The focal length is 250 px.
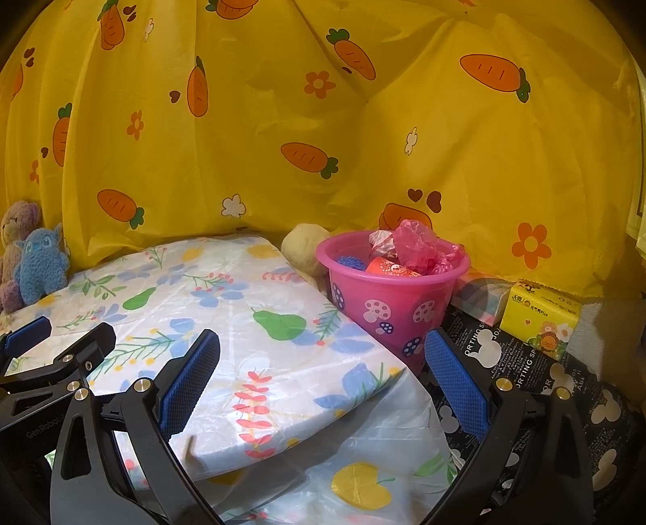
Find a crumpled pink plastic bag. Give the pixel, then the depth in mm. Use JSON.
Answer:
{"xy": [419, 246], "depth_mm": 311}

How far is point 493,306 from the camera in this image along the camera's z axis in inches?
14.17

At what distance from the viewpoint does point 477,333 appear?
1.255ft

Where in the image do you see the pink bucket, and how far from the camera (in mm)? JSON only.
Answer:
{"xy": [387, 299], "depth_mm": 299}

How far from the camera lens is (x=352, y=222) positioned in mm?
765

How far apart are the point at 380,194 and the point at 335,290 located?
15.84 inches

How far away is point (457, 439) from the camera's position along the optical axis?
0.249m

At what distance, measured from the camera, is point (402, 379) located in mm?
250

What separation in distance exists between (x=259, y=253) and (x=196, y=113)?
0.366m

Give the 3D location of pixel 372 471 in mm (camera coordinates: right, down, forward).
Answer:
(63, 255, 224)

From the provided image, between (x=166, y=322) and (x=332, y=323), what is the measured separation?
256 millimetres

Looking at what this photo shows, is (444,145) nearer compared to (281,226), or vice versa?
(444,145)

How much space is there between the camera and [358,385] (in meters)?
0.235

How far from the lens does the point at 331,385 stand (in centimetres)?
23.5

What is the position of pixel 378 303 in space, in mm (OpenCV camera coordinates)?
(73, 49, 308)

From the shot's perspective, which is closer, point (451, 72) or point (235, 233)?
point (451, 72)

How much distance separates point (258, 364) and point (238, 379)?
0.103 feet

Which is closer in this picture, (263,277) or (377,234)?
(377,234)

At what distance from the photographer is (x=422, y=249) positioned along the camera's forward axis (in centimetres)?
31.3
